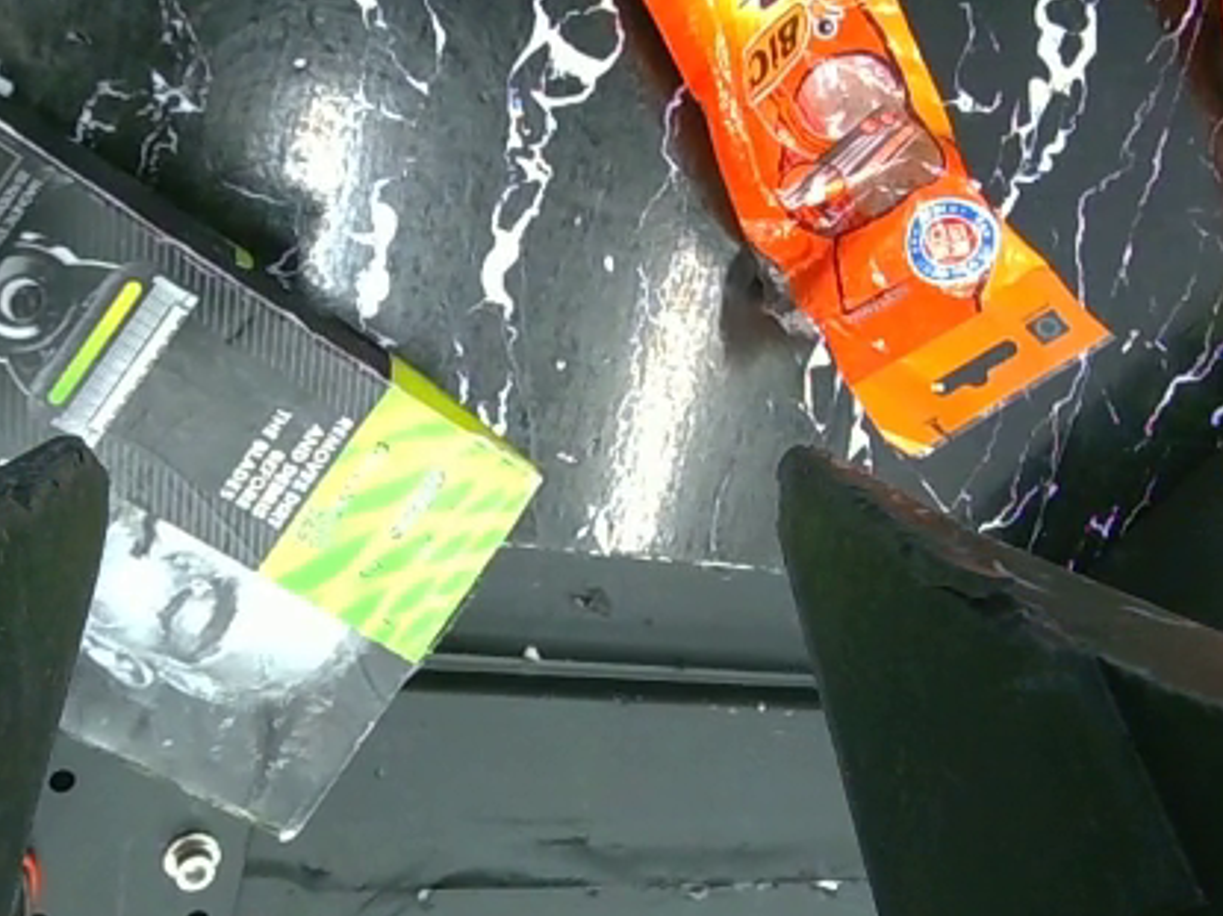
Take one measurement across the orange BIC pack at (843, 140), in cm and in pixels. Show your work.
Real span ≈ 6.4 cm
Endpoints: (731, 200), (934, 93)
Apparent span = √((934 - 731)² + (200 - 93)²) = 229 px
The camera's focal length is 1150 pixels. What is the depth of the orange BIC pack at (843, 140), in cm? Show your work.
Depth = focal length · real span / apparent span = 1150 · 6.4 / 229 = 32.1 cm
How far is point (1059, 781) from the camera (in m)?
0.083
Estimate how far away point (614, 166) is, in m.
0.301
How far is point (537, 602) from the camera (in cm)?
33.8
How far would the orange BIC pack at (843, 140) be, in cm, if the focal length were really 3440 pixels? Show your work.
Depth = focal length · real span / apparent span = 3440 · 6.4 / 229 = 96.1 cm
